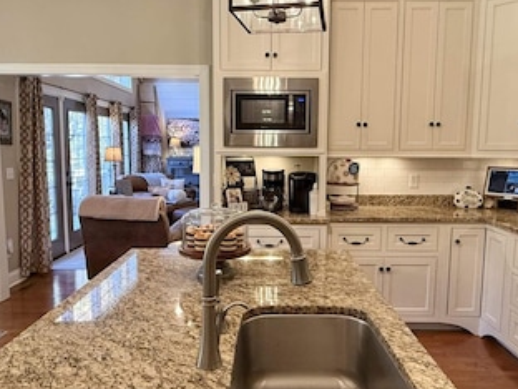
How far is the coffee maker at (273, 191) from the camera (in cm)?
350.4
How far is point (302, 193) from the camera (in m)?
3.420
